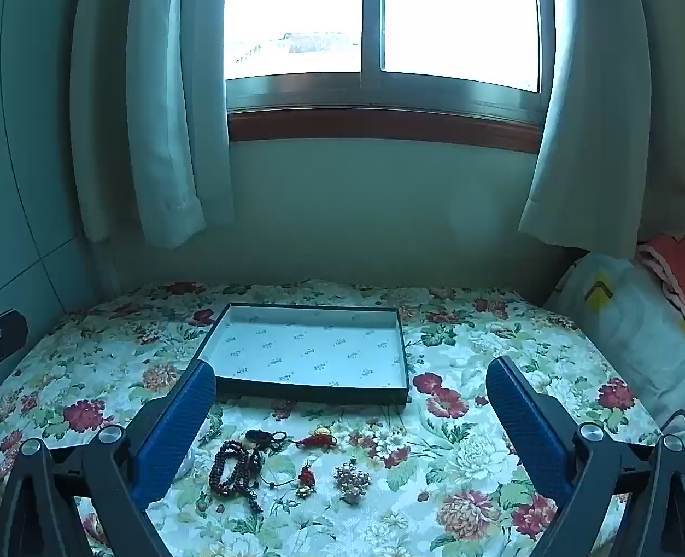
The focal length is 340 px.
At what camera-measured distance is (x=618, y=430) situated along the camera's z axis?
1.120 ft

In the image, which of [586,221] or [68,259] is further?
[68,259]

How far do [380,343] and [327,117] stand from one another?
50.8cm

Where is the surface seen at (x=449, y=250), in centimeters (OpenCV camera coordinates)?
(27.9, -7.3, 84.3)

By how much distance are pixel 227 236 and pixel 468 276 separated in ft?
2.14

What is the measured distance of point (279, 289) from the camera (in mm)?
789

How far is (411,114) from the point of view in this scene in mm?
697

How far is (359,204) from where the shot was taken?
2.619 feet

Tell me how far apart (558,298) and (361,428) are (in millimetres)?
677

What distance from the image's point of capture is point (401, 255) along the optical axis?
853mm

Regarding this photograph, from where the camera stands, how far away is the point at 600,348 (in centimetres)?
58.1

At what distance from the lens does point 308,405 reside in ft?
1.51

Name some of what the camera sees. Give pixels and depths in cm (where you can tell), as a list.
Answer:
- small red pendant [306,481]: 34.0 cm
- sparkly brooch [352,482]: 34.3 cm
- dark bead bracelet [232,472]
- empty dark-rimmed tray [403,341]
- red tasselled charm [316,441]: 39.5 cm

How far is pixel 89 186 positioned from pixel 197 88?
362 mm

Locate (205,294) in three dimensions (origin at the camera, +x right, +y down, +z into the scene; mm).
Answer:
(-338, 41, 782)

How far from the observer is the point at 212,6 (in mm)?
505

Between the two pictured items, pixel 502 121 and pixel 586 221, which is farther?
pixel 502 121

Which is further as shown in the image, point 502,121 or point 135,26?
point 502,121
